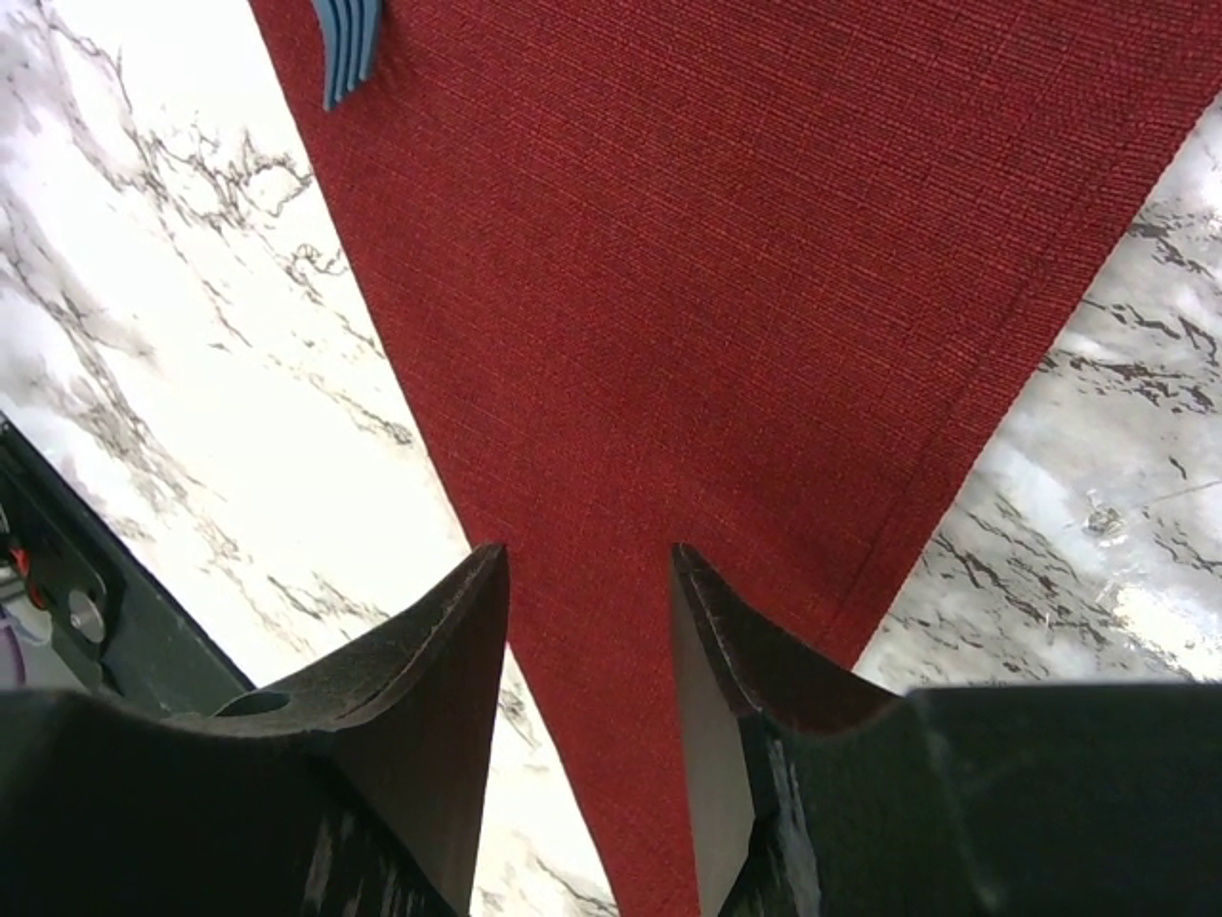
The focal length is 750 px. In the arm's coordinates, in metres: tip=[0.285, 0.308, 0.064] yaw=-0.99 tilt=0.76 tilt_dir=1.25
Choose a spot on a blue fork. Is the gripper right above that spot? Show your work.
Blue fork: pixel (354, 42)
Where the gripper would land: (684, 494)
Offset right in the image: about -0.086 m
Offset up in the image: about 0.109 m
Image right, in the arm's axes = (cos(yaw), sin(yaw)) = (cos(-0.99), sin(-0.99)) = (0.549, -0.836)
Image up, in the arm's axes = (-sin(yaw), cos(yaw)) = (0.836, 0.549)
Move = offset right * image right + offset up * image up = -0.086 * (0.549, -0.836) + 0.109 * (0.836, 0.549) = (0.044, 0.132) m
New position = tip + move = (0.285, 0.308) + (0.044, 0.132) = (0.329, 0.440) m
Length of the move = sqrt(0.044^2 + 0.132^2) = 0.139 m
Lined up (within 0.02 m)? 0.139 >= 0.02, so no
